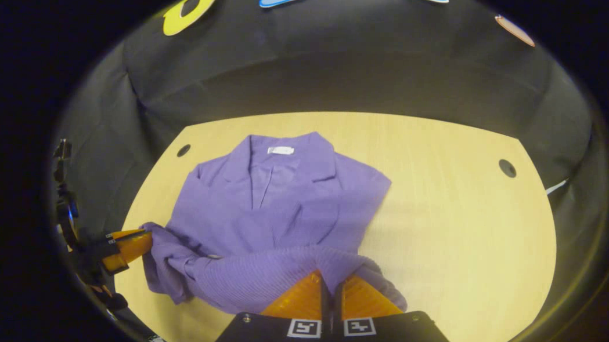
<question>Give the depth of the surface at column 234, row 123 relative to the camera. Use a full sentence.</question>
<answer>The image puts the surface at column 234, row 123 at a depth of 554 millimetres.</answer>
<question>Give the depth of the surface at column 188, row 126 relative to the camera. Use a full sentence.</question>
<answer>The image puts the surface at column 188, row 126 at a depth of 665 millimetres.</answer>
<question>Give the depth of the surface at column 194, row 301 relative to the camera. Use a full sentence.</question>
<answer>The image puts the surface at column 194, row 301 at a depth of 187 millimetres.</answer>
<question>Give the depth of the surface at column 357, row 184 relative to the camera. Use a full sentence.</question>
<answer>The image puts the surface at column 357, row 184 at a depth of 278 millimetres.</answer>
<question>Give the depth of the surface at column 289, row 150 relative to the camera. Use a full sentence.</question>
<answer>The image puts the surface at column 289, row 150 at a depth of 384 millimetres.</answer>
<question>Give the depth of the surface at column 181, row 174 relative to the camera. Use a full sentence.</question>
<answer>The image puts the surface at column 181, row 174 at a depth of 434 millimetres.</answer>
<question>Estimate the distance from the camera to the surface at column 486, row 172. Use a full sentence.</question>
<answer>The z-distance from the camera to the surface at column 486, row 172 is 242 millimetres.</answer>
